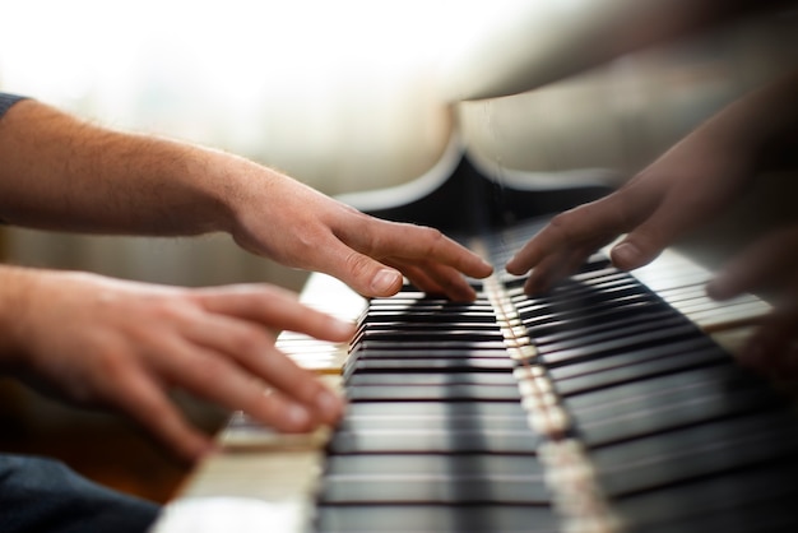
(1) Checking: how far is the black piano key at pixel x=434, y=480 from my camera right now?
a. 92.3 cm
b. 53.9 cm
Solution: b
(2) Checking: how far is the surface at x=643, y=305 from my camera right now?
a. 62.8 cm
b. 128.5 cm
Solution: a
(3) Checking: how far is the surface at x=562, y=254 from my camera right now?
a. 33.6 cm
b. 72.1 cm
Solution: b
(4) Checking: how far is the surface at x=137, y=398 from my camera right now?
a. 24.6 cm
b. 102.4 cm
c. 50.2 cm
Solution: c
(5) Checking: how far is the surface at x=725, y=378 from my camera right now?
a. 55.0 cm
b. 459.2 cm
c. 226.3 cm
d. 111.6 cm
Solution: a
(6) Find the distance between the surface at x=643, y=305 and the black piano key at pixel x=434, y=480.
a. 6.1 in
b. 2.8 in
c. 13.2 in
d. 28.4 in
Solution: a
